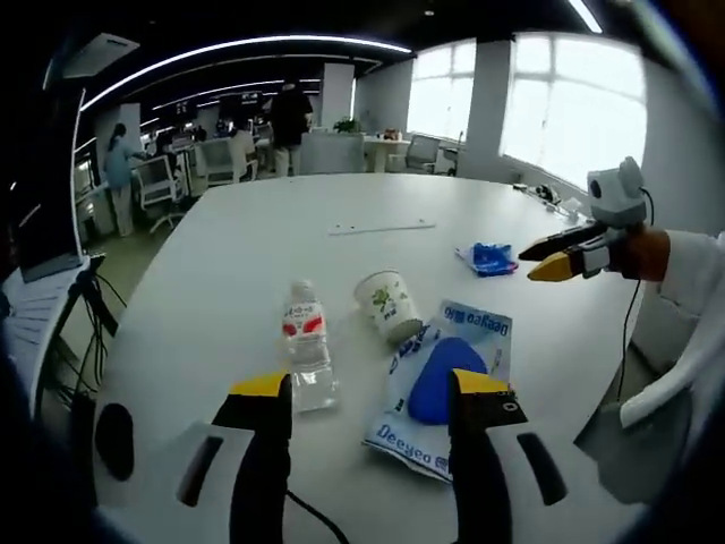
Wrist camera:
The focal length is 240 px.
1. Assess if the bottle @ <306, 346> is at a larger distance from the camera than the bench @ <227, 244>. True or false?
False
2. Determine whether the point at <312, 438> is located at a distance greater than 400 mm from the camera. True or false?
False
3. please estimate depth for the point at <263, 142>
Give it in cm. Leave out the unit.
257.6
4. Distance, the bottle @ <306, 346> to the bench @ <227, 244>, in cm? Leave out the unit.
38.2
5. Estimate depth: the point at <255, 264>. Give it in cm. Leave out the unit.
41.8
